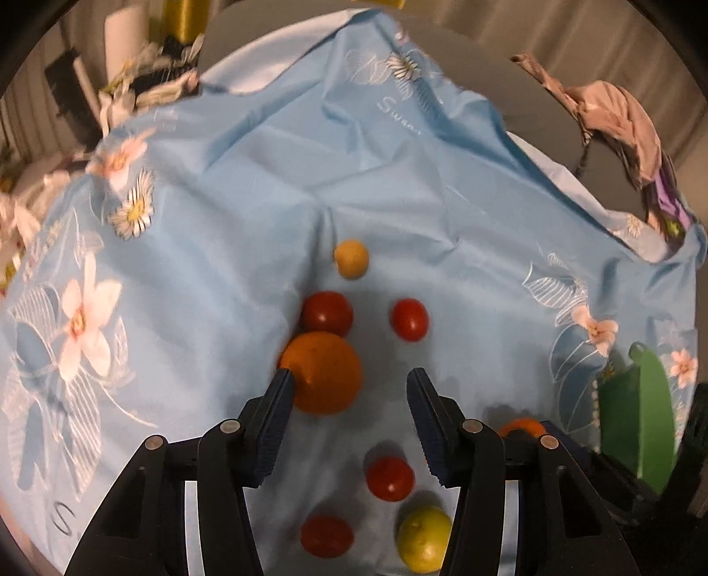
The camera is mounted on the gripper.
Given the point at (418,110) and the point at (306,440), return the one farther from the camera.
the point at (418,110)
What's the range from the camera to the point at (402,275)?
20.8cm
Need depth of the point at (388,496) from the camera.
12.1cm
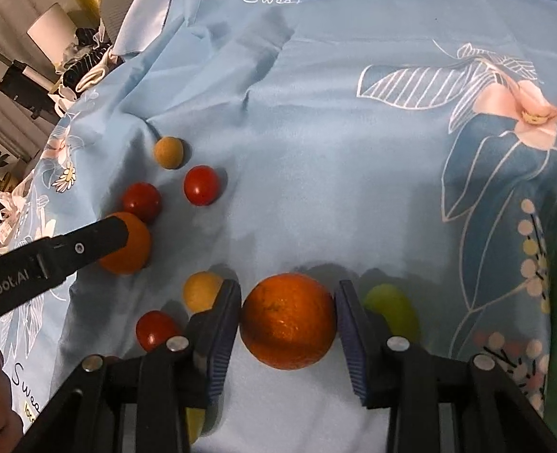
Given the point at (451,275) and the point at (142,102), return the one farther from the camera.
the point at (142,102)
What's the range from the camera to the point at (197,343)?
8.0cm
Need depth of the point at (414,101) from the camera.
16.2cm
